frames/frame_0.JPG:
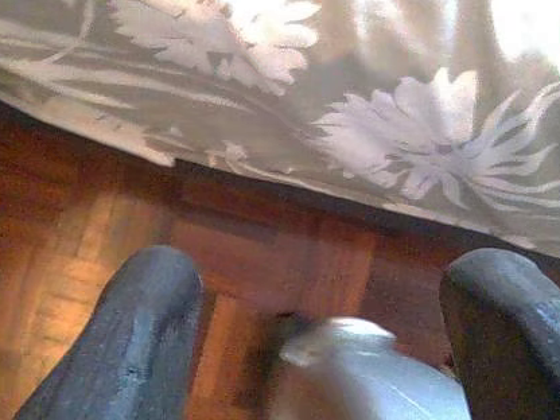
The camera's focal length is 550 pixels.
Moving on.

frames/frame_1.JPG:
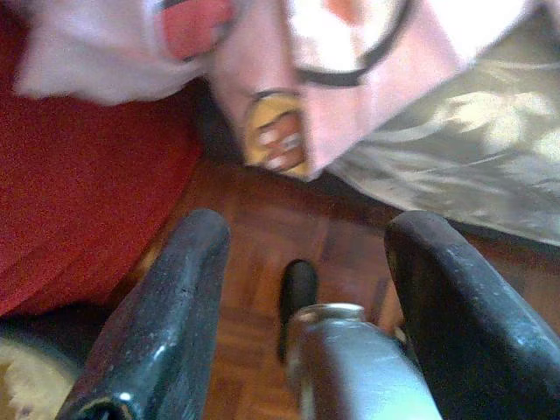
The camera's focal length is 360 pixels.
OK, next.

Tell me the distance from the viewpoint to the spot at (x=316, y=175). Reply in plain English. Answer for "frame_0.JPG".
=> The camera is 0.457 meters from the spot at (x=316, y=175).
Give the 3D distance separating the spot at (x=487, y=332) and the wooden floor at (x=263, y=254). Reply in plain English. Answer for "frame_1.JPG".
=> My estimate is 0.633 meters.
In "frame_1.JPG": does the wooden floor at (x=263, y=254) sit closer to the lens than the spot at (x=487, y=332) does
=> No.
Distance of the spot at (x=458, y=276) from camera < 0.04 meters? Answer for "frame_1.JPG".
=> No.
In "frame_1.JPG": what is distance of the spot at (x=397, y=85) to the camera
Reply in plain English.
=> About 0.262 meters from the camera.
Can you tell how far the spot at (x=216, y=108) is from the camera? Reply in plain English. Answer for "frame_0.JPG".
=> 0.381 meters from the camera.
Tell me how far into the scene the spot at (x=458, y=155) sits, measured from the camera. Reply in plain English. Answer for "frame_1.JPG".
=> The camera is 0.323 meters from the spot at (x=458, y=155).
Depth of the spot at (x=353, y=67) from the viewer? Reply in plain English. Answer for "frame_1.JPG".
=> Roughly 0.261 meters.
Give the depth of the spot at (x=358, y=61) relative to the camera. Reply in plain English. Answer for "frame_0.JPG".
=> Looks like 0.300 meters.
